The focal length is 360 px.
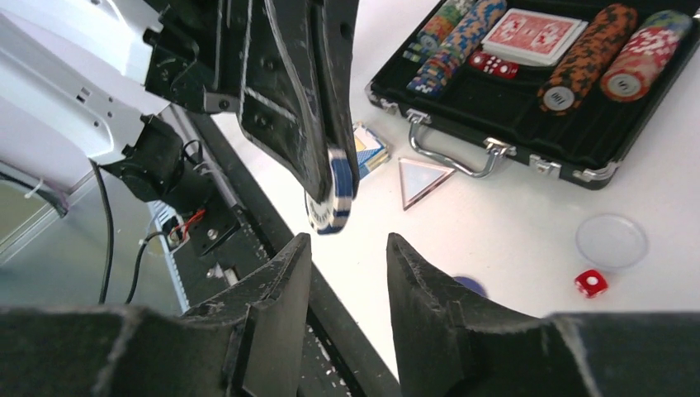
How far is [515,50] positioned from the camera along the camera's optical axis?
411mm

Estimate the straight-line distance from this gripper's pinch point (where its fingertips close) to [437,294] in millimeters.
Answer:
69

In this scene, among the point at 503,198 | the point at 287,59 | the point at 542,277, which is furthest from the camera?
the point at 503,198

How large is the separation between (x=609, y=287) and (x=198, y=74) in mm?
368

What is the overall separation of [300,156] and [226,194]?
1.275 feet

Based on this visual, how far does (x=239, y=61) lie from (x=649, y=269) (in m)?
0.341

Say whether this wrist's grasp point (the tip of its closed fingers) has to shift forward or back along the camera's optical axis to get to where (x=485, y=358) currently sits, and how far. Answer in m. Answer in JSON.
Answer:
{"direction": "back", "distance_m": 0.101}

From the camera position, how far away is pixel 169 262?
1.627 feet

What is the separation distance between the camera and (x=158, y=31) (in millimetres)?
260

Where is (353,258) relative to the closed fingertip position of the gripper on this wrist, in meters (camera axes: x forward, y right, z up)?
(0.244, 0.002, -0.049)

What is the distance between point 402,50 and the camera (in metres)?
0.487

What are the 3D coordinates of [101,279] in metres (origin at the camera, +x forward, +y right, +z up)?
(0.544, -0.390, -0.125)

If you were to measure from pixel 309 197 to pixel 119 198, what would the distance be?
614mm

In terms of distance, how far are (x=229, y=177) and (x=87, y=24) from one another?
0.306 metres

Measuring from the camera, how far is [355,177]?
0.149 metres

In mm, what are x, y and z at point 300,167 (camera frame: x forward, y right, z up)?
(159, -24, 14)

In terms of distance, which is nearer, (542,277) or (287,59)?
(287,59)

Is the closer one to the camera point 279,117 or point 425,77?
point 279,117

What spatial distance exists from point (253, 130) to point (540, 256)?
0.274 meters

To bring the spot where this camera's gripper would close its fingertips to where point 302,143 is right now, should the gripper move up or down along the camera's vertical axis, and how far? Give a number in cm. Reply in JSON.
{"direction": "up", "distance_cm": 4.1}

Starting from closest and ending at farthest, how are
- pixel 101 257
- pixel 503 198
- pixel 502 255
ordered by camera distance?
pixel 502 255 < pixel 503 198 < pixel 101 257

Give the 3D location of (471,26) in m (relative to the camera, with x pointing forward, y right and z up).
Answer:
(0.435, 0.146, 0.211)

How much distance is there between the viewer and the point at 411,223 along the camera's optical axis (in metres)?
0.387

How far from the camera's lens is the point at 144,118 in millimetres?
418

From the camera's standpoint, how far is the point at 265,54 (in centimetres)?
17.6

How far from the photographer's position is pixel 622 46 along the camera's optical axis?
36.0cm
